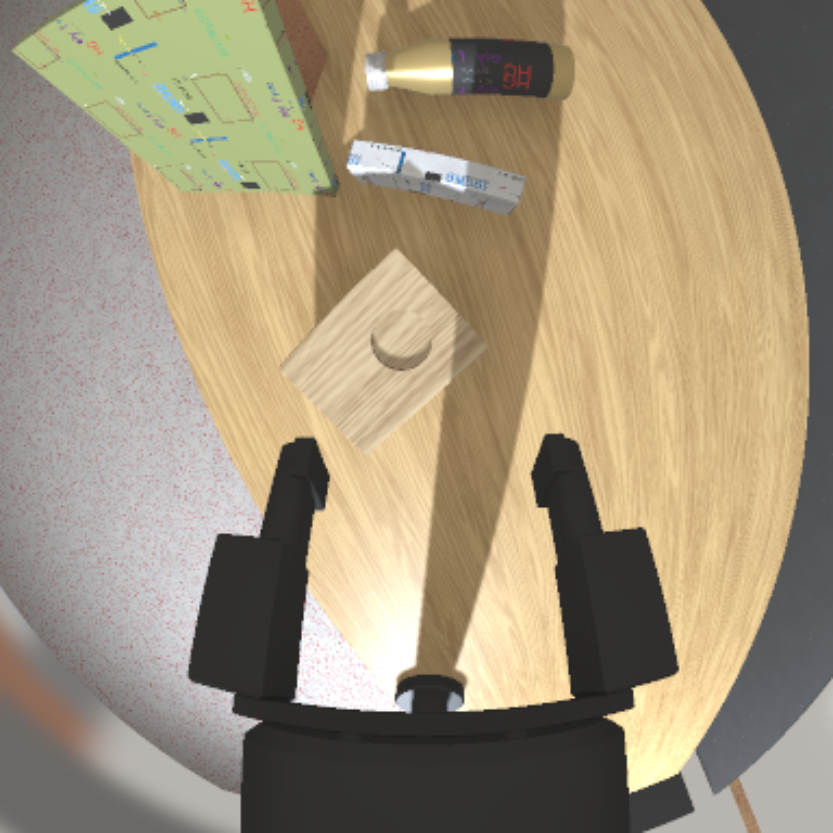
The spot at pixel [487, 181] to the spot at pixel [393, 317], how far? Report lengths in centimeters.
10.2 cm.
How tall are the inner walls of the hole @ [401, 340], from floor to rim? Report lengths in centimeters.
0.4 cm.
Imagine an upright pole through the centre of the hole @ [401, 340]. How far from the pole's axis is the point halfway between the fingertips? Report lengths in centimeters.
3.5 cm.
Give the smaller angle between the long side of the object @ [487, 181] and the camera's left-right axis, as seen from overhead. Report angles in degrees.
13 degrees.
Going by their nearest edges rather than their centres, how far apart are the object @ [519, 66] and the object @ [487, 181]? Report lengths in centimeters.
5.0 cm.
